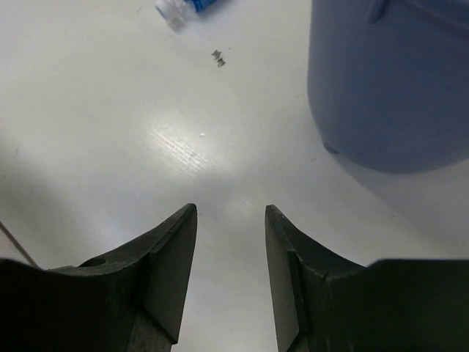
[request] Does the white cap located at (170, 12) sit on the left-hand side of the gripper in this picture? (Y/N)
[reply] Y
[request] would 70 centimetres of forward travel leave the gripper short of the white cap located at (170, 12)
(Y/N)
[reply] N
